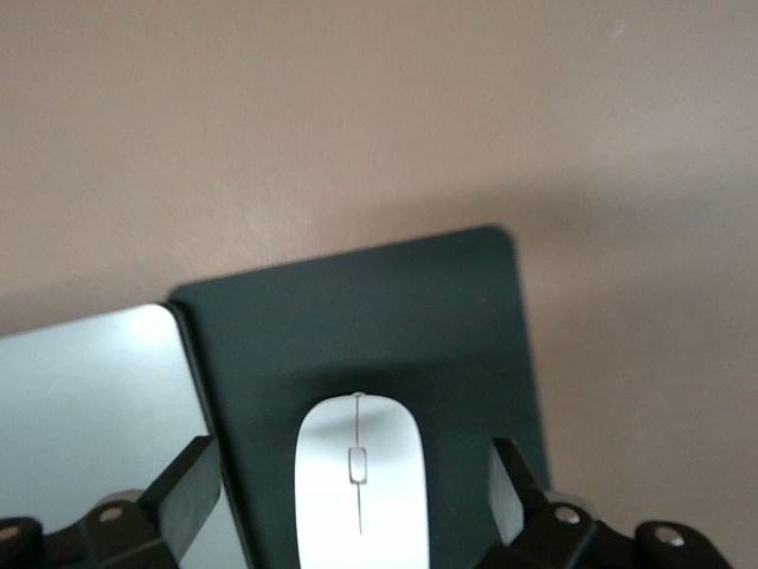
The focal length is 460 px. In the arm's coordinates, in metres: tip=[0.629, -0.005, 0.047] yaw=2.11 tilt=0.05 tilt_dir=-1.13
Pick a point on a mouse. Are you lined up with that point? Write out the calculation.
Mouse: at (359, 451)
Where the gripper would land: (362, 426)
Error right in the image ≈ -0.002 m
Error up in the image ≈ -0.011 m
Image right, in the arm's axes = (cos(yaw), sin(yaw)) = (cos(2.11), sin(2.11)) = (-0.513, 0.858)
Image up, in the arm's axes = (-sin(yaw), cos(yaw)) = (-0.858, -0.513)
Move = error right * image right + error up * image up = -0.002 * (-0.513, 0.858) + (-0.011) * (-0.858, -0.513) = (0.010, 0.004) m
Goal = tip + move = (0.629, -0.005) + (0.010, 0.004) = (0.639, -0.001) m
Length of the move = sqrt(0.010^2 + 0.004^2) = 0.011 m
Lined up (within 0.02 m)? 0.011 < 0.02, so yes
